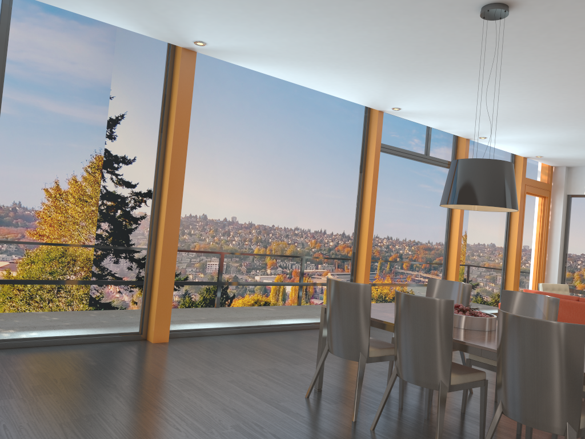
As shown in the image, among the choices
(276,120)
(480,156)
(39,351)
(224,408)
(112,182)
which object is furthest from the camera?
(480,156)

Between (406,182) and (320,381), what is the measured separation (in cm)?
456

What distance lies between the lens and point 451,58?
5.01 meters

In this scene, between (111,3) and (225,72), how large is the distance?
1.73 metres

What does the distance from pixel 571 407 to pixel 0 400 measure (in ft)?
11.4

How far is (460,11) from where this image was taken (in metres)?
3.99

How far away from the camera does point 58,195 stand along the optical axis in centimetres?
488

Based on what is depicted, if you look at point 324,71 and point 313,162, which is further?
point 313,162

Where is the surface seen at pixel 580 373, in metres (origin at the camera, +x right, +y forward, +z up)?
(1.45, 2.56, -0.80)

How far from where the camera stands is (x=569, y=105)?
6231 mm

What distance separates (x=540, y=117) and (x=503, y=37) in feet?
9.63

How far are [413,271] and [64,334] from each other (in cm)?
532

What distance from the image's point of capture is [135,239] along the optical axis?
535 cm

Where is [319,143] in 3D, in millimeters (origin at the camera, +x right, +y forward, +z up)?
(370, 6899, 971)

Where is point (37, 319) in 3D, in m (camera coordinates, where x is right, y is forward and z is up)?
(-2.41, 4.80, -0.99)

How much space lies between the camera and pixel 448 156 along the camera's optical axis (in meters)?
8.71

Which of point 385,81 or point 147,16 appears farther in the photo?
point 385,81

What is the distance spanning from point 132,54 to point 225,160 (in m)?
1.52

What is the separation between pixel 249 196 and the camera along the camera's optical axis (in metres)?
6.22

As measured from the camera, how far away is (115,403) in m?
3.51

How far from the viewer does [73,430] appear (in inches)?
119

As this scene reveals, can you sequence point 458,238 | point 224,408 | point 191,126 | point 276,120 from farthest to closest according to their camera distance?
point 458,238
point 276,120
point 191,126
point 224,408

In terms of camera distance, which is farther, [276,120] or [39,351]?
[276,120]
